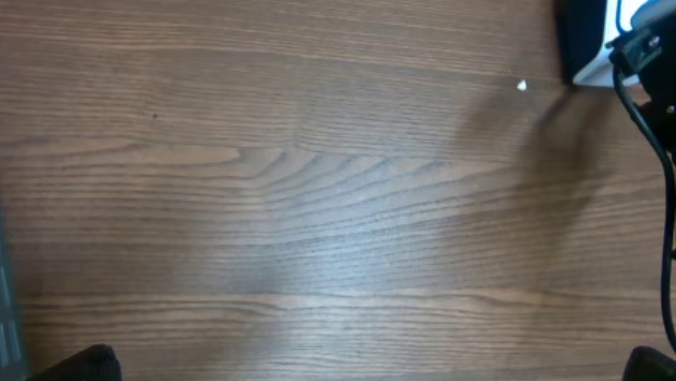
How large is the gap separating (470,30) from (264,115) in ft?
0.746

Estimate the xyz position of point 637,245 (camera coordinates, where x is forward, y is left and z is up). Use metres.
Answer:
(0.472, -0.311, -0.057)

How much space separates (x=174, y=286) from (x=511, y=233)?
12.06 inches

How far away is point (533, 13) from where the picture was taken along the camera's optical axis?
49.6 cm

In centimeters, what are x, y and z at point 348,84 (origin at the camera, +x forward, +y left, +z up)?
(44.4, -1.1, 9.8)

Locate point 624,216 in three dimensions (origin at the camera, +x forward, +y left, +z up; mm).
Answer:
(475, -297, -27)

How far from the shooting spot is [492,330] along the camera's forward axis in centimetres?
42.8

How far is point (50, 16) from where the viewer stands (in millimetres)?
407

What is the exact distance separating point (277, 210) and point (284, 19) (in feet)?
0.579

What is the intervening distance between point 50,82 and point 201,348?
0.808ft

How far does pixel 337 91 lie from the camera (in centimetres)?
44.1

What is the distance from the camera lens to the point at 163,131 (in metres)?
0.407

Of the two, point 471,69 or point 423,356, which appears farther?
point 471,69

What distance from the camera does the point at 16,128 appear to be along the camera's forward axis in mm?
387

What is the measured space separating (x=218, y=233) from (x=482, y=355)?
258 millimetres

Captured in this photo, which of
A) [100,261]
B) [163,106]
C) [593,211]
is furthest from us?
[593,211]

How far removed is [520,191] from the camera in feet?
1.501

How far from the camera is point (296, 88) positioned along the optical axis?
17.10 inches

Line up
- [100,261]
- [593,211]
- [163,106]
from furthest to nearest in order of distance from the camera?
[593,211] → [163,106] → [100,261]

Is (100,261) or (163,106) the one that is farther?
(163,106)

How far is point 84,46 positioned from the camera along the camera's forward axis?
0.408m

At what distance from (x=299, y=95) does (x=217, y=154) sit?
0.294 feet

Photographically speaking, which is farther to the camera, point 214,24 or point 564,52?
point 564,52
